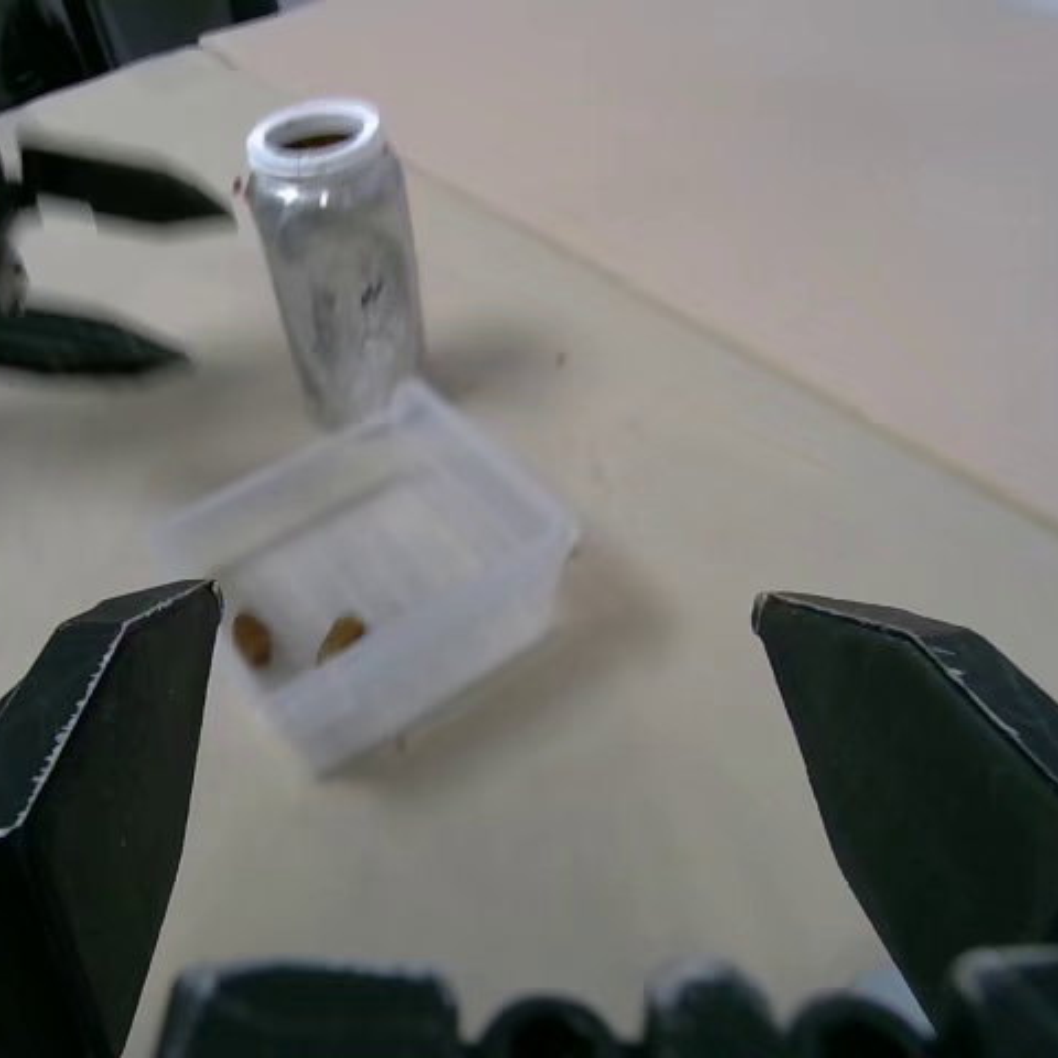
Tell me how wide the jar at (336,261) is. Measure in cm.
5.2 cm

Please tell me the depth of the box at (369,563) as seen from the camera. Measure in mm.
288 mm

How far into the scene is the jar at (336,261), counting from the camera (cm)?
29.7 cm

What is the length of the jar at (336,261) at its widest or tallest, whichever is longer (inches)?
4.3 in

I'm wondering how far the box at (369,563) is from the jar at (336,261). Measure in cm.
10.3 cm

